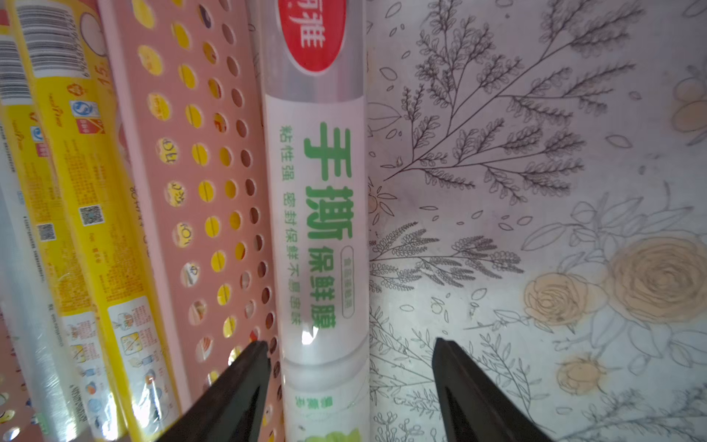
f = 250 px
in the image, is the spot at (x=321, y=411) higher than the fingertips no
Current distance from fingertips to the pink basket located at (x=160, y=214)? ~9 centimeters
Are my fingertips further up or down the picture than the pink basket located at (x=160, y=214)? down
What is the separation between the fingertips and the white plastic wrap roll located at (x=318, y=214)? ~5 centimeters
